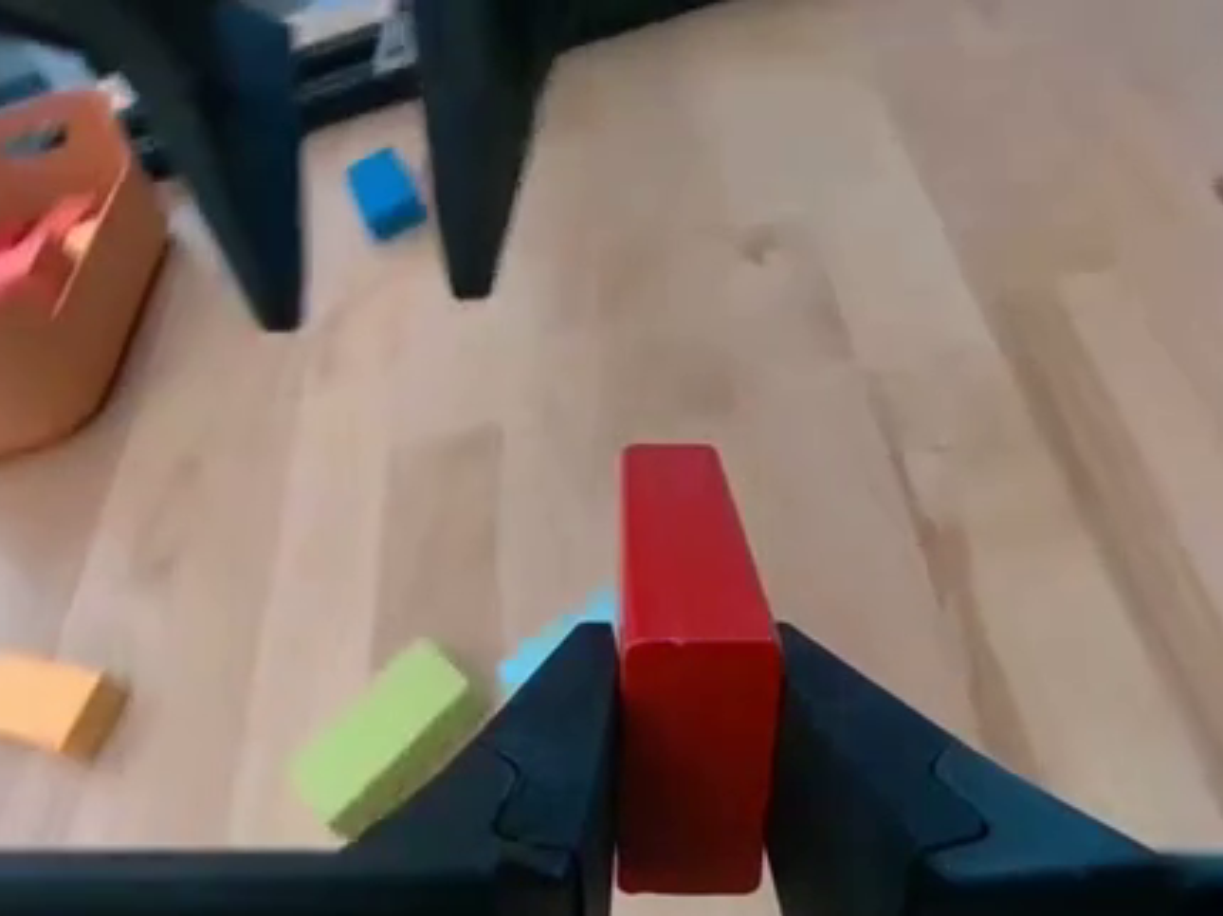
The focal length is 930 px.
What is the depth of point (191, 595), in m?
0.36
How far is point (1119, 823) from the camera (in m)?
0.23
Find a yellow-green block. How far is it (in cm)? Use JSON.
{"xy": [368, 763], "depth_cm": 28.0}
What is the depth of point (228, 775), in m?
0.31
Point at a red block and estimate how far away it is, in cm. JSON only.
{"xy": [695, 627], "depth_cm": 8.8}
